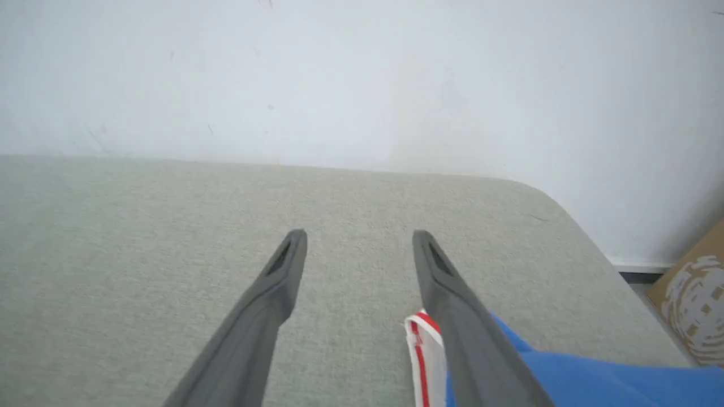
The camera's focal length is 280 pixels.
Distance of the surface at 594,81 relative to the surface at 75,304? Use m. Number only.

0.69

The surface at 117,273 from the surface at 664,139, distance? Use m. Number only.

0.82

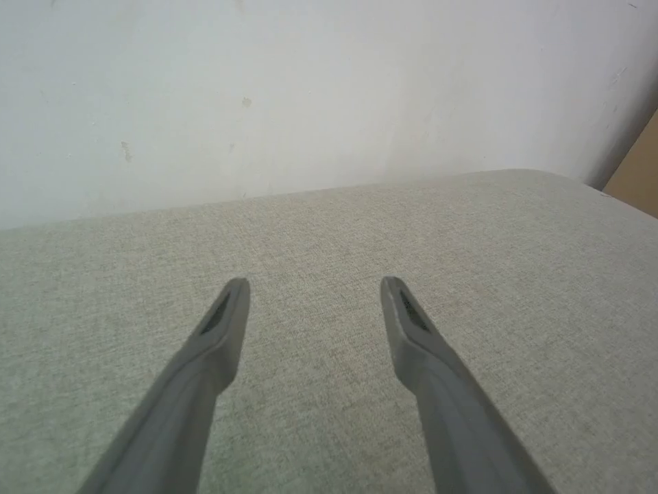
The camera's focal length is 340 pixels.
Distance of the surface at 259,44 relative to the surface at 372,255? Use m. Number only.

0.26

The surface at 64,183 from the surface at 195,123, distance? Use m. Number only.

0.14

